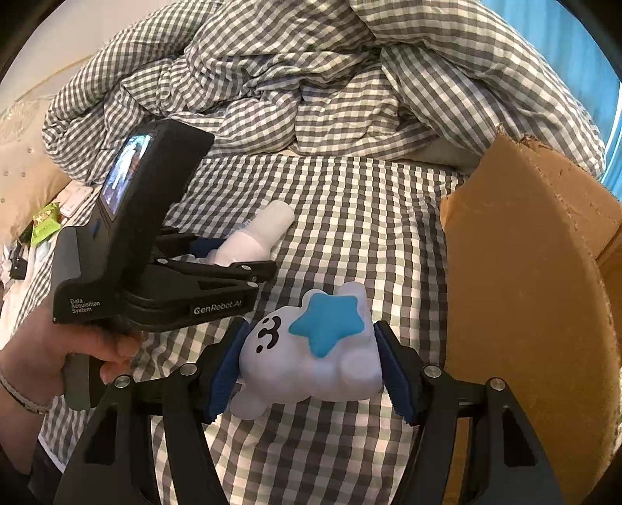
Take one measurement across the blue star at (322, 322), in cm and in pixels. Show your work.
True span ≈ 2.4 cm
Edge pixels: (303, 336), (357, 299)
Span in pixels = √((357 − 303)² + (336 − 299)²) = 65 px
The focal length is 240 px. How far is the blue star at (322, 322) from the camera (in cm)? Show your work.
Depth = focal length × true span / span in pixels = 240 × 2.4 / 65 = 8.9 cm
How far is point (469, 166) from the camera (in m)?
0.286
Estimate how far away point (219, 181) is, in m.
0.345
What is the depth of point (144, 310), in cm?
8.8
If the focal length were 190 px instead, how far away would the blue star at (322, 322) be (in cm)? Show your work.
Depth = focal length × true span / span in pixels = 190 × 2.4 / 65 = 7.0 cm
